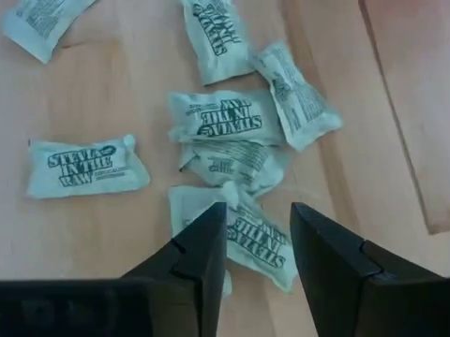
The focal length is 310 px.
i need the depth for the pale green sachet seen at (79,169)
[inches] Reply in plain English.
Maybe 5.8 inches.
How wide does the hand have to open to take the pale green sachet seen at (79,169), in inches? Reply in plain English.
Roughly 0.9 inches.
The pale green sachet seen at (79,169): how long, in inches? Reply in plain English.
Estimated 2.0 inches.
